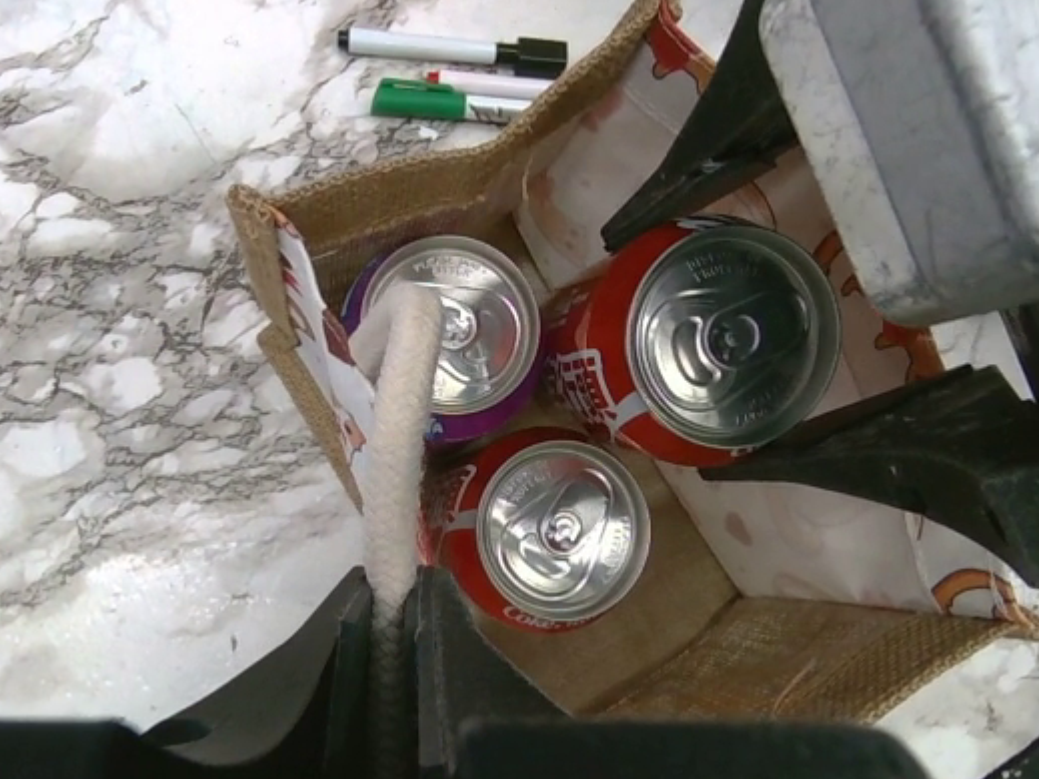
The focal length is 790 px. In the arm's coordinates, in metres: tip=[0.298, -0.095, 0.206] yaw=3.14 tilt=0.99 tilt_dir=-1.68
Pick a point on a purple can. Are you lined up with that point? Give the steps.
Purple can: at (491, 351)
Spot straight below the gripper: (347, 577)
Error right in the image ~ 0.037 m
Error up in the image ~ 0.067 m
Image right, in the arm's axes = (cos(yaw), sin(yaw)) = (cos(3.14), sin(3.14)) = (-1.000, 0.002)
Image up, in the arm's axes = (-sin(yaw), cos(yaw)) = (-0.002, -1.000)
Move = error right * image right + error up * image up = 0.037 * (-1.000, 0.002) + 0.067 * (-0.002, -1.000) = (-0.037, -0.067) m
Goal = tip + move = (0.298, -0.095) + (-0.037, -0.067) = (0.261, -0.162) m
Distance to move = sqrt((-0.037)**2 + (-0.067)**2) = 0.077 m
Lined up (within 0.02 m)? 0.077 >= 0.02, so no
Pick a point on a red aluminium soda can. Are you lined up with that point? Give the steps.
Red aluminium soda can: at (699, 347)
Spot straight below the gripper: (347, 577)
Error right in the image ~ 0.080 m
Error up in the image ~ 0.057 m
Image right, in the arm's axes = (cos(yaw), sin(yaw)) = (cos(3.14), sin(3.14)) = (-1.000, 0.002)
Image up, in the arm's axes = (-sin(yaw), cos(yaw)) = (-0.002, -1.000)
Move = error right * image right + error up * image up = 0.080 * (-1.000, 0.002) + 0.057 * (-0.002, -1.000) = (-0.080, -0.057) m
Goal = tip + move = (0.298, -0.095) + (-0.080, -0.057) = (0.218, -0.152) m
Distance to move = sqrt((-0.080)**2 + (-0.057)**2) = 0.098 m
Lined up (within 0.02 m)? 0.098 >= 0.02, so no
